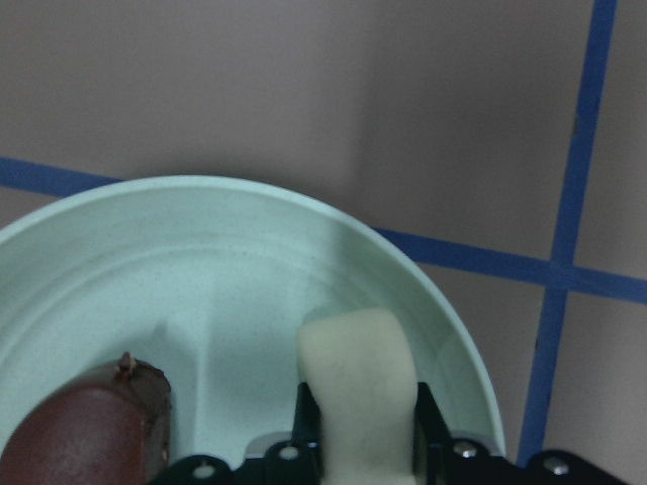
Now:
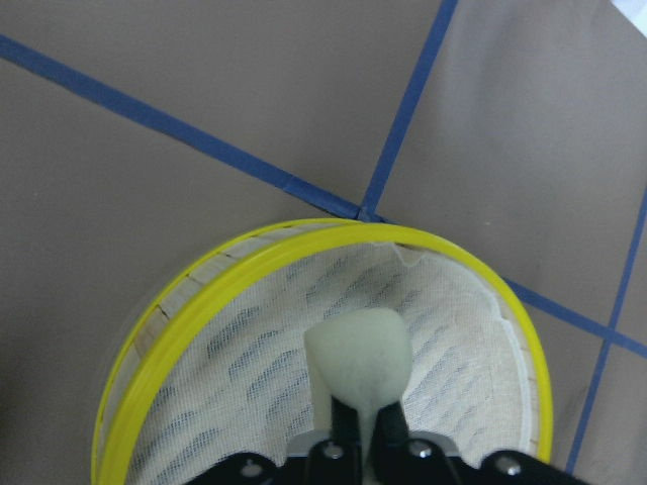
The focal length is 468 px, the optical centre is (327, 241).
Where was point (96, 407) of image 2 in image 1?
out of view
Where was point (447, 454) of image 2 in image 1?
on the gripper
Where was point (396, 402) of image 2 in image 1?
on the gripper
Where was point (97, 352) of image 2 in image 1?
out of view
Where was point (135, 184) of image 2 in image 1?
out of view
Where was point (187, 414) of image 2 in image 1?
out of view
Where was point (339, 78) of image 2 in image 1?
out of view
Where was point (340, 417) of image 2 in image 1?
on the gripper
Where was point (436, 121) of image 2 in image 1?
out of view
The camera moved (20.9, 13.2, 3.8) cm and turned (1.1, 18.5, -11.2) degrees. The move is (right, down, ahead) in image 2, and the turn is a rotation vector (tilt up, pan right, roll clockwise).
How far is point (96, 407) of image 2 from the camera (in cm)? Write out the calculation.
In image 1: out of view, so can't triangulate
Estimated depth ≈ 21.2 cm
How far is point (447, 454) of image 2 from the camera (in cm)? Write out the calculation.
In image 1: it moves with the camera, so can't triangulate
Estimated depth ≈ 11.3 cm
